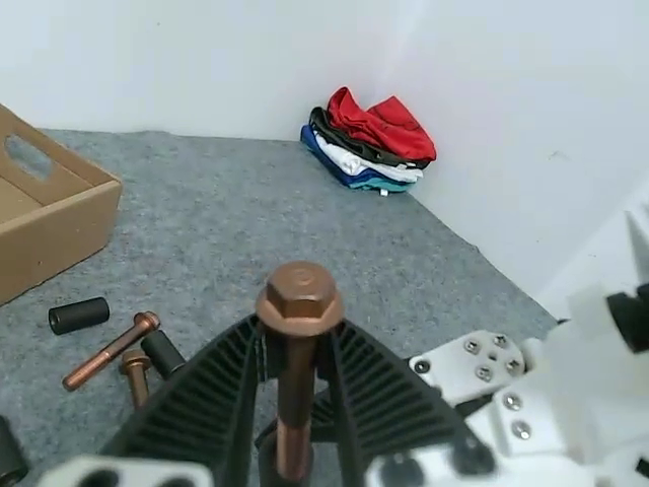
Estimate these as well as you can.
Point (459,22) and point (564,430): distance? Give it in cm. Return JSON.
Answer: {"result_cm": 70.1}
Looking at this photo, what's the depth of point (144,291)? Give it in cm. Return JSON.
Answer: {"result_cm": 37.2}
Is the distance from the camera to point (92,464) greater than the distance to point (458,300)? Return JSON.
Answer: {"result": false}
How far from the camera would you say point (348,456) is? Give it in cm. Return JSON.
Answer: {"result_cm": 8.5}
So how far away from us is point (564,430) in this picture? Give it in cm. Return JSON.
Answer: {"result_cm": 12.7}
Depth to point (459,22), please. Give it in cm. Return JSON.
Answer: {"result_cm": 69.6}
